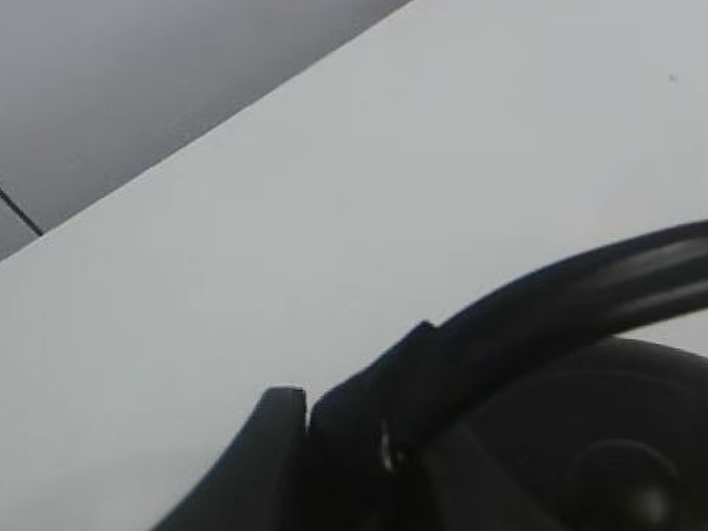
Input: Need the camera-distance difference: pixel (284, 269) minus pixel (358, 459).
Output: 259 mm
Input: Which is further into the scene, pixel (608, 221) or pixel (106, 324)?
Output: pixel (106, 324)
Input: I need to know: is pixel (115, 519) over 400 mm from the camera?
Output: no
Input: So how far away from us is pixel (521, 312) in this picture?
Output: 90 mm
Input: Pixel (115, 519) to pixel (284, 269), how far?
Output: 126 mm
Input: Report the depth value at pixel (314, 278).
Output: 346 mm
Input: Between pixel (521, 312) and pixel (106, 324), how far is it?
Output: 312 mm
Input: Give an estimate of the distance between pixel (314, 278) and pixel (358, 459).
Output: 252 mm
